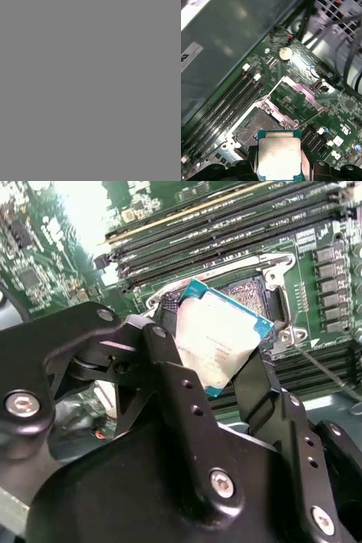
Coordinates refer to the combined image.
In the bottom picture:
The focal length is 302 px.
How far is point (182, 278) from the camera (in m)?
0.200
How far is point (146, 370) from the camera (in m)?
0.099
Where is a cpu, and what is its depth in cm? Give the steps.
Position in the image: (217, 339)
Edge pixels: (180, 297), (244, 363)
Size in pixels = √((244 − 180)² + (363 − 297)²) = 92 px
Physical size ≈ 4.6 cm
Depth = focal length × physical size / size in pixels = 302 × 4.6 / 92 = 15.1 cm
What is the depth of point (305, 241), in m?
0.186
